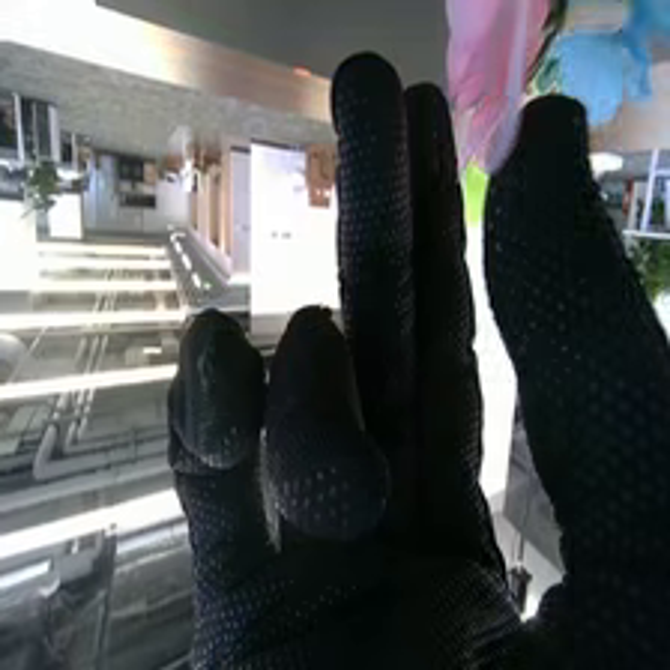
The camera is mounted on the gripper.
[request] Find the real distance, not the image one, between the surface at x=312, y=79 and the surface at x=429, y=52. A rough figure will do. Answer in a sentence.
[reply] In the real scene, the surface at x=312, y=79 and the surface at x=429, y=52 are separated by 10 centimetres, point to point.
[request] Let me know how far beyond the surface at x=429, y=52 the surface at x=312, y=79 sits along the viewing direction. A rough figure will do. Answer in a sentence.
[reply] Relative to the camera, the surface at x=312, y=79 is deeper than the surface at x=429, y=52 by 5 centimetres.
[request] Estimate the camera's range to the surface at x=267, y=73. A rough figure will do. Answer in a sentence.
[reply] The surface at x=267, y=73 is at a depth of 29 centimetres.
